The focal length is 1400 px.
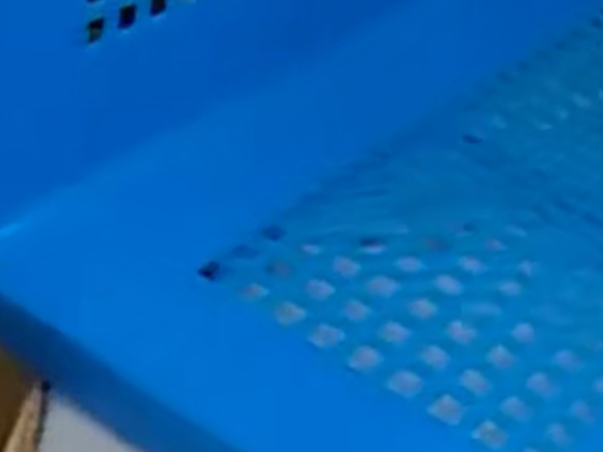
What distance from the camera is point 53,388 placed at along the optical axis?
1.386 ft

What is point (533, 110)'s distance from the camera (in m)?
0.55

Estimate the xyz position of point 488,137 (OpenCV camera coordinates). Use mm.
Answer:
(69, -32, 526)

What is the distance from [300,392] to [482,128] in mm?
170

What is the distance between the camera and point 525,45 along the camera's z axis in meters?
0.58

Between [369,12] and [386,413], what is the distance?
7.99 inches

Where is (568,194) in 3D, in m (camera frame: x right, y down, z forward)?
(0.093, -0.011, 0.495)

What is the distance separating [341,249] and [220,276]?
4.1cm

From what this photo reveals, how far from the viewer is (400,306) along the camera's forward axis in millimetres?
435

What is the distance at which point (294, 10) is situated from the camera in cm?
50.9

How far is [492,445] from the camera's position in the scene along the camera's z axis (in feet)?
1.29

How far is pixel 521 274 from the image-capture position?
17.76 inches

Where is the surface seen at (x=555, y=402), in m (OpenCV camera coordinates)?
(0.074, 0.052, 0.410)

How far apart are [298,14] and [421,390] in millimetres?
165

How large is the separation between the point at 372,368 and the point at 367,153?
4.83 inches

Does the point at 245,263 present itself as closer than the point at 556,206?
Yes

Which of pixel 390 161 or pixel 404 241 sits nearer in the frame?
pixel 404 241

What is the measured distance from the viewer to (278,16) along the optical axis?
1.648ft

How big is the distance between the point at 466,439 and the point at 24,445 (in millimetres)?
130

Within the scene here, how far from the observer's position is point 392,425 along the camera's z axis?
0.39 metres
